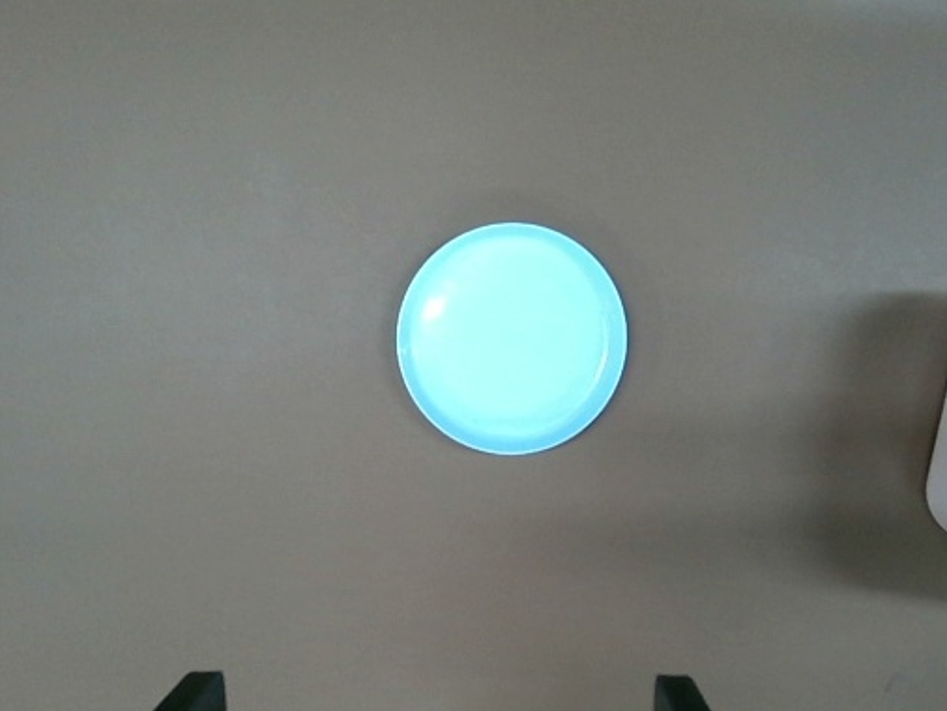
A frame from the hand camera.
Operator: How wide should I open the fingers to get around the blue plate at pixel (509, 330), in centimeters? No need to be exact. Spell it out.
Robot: nineteen centimetres
